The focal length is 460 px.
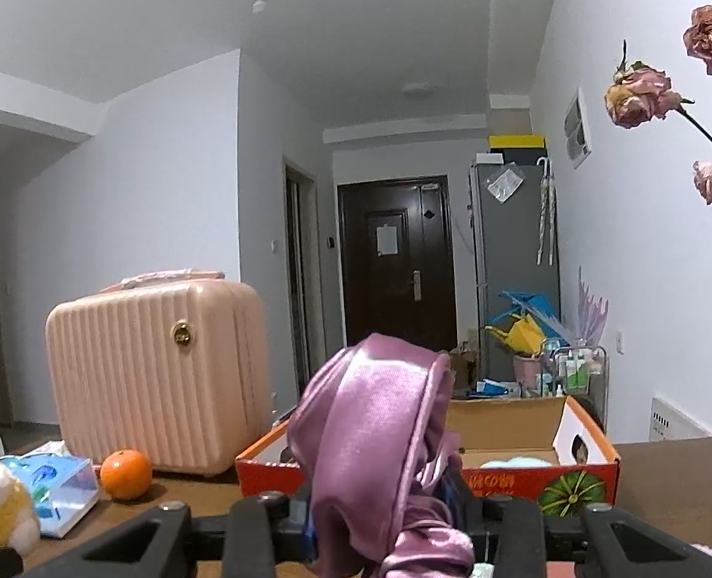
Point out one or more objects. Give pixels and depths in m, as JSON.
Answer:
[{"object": "orange", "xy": [125, 473], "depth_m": 0.435}, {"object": "pink ribbed case", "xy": [157, 367], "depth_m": 0.498}, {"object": "purple satin scrunchie", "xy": [378, 446], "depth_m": 0.090}]

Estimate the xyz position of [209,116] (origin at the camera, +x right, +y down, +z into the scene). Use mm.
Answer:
(-993, -1201, 2855)

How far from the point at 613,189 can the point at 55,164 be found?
13.037ft

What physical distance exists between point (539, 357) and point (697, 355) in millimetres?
1345

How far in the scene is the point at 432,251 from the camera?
4759 millimetres

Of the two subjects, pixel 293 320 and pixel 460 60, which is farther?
pixel 293 320

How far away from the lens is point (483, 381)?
2.88 meters

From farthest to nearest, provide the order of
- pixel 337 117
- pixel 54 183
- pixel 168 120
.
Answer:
1. pixel 337 117
2. pixel 54 183
3. pixel 168 120

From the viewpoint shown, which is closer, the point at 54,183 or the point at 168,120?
the point at 168,120

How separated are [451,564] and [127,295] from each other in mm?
526

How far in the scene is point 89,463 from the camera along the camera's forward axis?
0.43 metres

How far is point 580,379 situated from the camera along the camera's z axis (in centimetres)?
171.6

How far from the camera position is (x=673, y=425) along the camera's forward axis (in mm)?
1051

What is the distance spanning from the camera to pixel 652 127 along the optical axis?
1.16 meters

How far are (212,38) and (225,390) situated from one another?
2918 mm

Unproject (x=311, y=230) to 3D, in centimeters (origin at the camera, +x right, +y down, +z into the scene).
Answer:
(-41.8, -54.9, 424.9)

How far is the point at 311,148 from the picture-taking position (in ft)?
14.18

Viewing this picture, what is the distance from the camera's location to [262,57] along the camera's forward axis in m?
3.00
